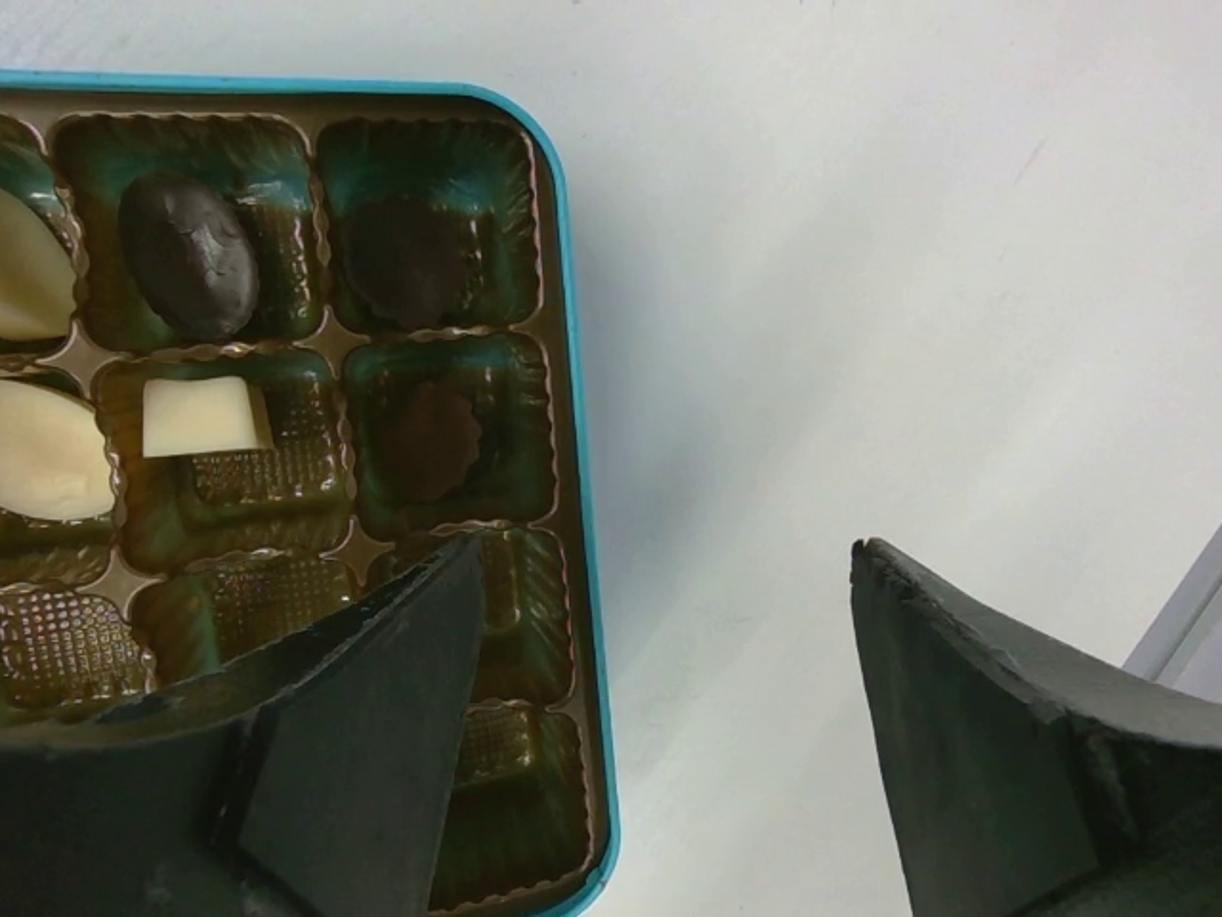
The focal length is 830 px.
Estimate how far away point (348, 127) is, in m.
0.156
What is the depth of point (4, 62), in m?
0.179
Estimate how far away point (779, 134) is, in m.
0.243
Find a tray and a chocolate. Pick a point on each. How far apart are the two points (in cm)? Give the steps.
Tray: pixel (39, 619), depth ≈ 18.1 cm
Chocolate: pixel (186, 243), depth ≈ 16.8 cm
Offset in the image plane ≈ 8.9 cm
Depth offset = 18.1 - 16.8 = 1.3 cm
Total distance = sqrt(offset in the image plane^2 + depth offset^2) = sqrt(8.9^2 + 1.3^2) = 9.0 cm
